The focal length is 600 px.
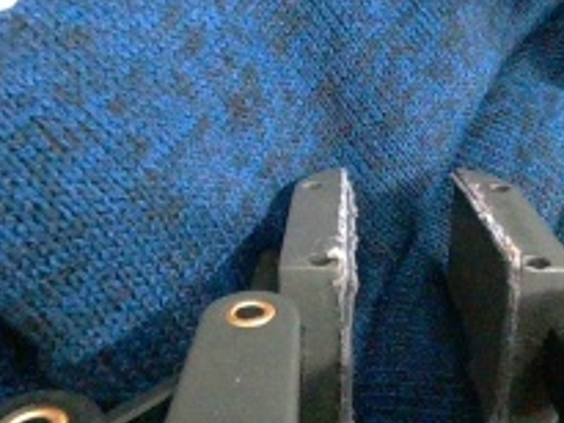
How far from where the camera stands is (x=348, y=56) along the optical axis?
0.12 metres

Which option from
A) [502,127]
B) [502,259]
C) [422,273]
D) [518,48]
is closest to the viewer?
[502,259]

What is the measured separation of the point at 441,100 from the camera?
0.14 m

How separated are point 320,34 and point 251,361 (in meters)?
0.08

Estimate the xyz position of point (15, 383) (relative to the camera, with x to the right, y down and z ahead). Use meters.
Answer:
(-0.033, 0.021, 0.080)

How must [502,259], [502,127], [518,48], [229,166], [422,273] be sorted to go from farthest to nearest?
[518,48] → [502,127] → [422,273] → [229,166] → [502,259]

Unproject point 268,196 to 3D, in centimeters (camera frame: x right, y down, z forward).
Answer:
(-0.2, -0.3, 10.1)

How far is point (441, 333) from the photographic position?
100mm

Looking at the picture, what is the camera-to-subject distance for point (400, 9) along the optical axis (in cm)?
13.6

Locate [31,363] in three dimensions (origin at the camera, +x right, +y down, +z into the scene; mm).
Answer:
(-32, 20, 82)

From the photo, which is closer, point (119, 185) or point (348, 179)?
point (119, 185)

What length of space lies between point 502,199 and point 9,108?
7.1cm

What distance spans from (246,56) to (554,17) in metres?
0.12

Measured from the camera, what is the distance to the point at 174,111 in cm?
9.3

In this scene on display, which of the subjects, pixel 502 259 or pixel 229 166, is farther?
pixel 229 166

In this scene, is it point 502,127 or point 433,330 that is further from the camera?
point 502,127

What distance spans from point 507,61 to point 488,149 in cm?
4.1

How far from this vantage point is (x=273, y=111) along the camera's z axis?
10.9 cm

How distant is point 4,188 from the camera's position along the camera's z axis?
0.252 ft

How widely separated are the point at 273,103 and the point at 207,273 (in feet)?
0.12

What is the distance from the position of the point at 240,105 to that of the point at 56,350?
0.05 m

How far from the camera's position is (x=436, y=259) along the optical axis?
0.395 ft

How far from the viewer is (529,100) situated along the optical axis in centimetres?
15.6
